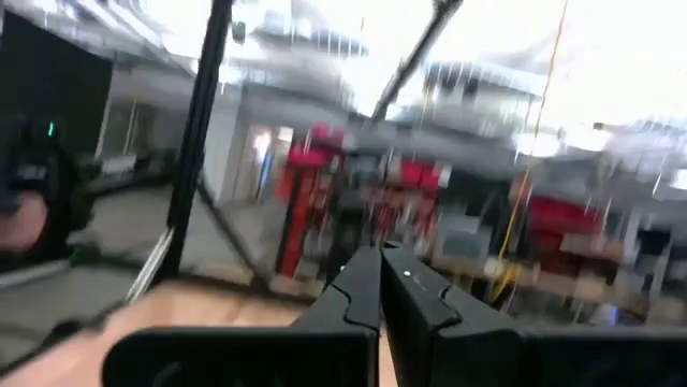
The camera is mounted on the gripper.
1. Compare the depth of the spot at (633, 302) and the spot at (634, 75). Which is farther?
the spot at (634, 75)
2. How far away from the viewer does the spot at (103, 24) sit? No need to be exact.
3.8 metres
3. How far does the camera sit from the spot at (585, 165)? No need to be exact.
3.7 metres
